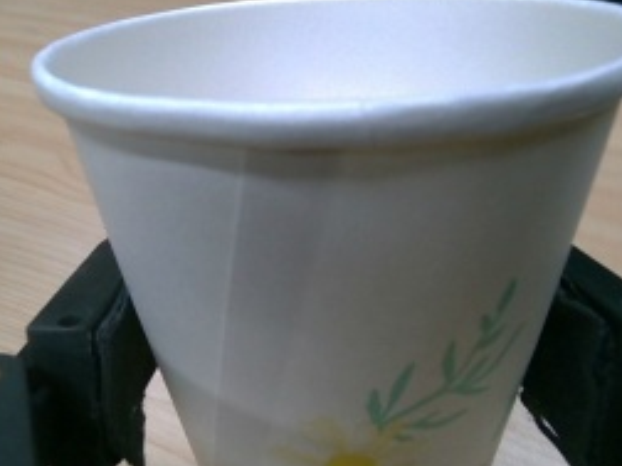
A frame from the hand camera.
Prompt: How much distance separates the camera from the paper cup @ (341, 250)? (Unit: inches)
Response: Approximately 1.9 inches

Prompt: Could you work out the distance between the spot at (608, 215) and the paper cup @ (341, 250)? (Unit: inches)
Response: Approximately 8.8 inches

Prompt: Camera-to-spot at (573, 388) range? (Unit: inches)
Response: Approximately 3.0 inches

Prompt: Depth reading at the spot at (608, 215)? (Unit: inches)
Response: Approximately 9.2 inches

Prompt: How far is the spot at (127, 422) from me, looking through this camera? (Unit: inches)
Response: Approximately 2.9 inches

